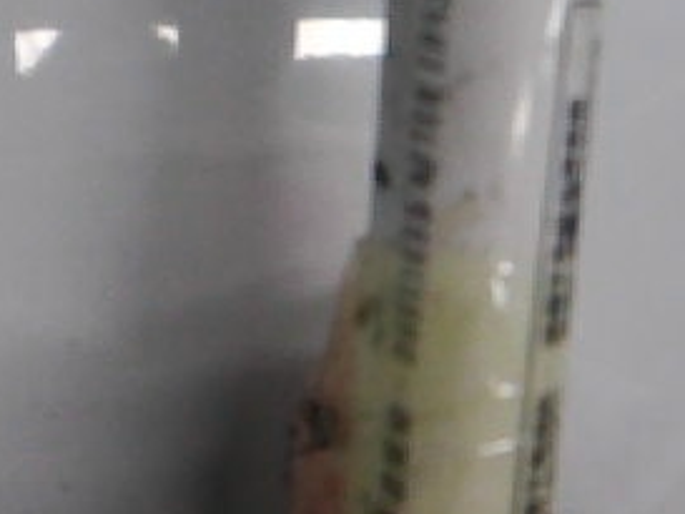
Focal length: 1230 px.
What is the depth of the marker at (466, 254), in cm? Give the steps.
True size ≈ 1.4 cm
Edge pixels: (360, 244), (575, 266)
Size in the image = sqrt((575 - 360)^2 + (266 - 244)^2) = 216 px
Distance = focal length * true size / size in the image = 1230 * 1.4 / 216 = 8.0 cm
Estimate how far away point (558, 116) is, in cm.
7.8
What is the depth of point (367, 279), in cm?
8.3
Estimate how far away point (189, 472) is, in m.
0.118
